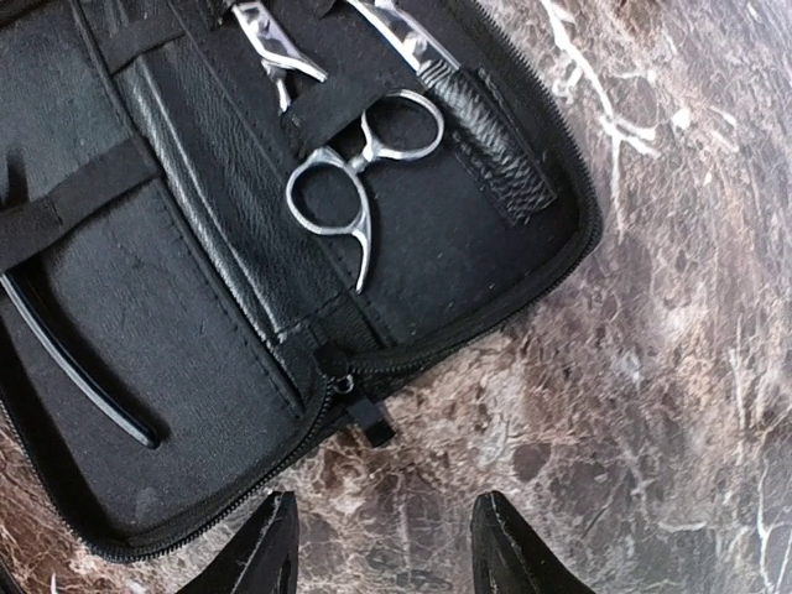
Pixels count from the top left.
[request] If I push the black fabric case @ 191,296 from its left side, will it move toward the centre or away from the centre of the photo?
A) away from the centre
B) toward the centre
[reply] B)
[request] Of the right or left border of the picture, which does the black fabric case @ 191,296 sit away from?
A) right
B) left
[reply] A)
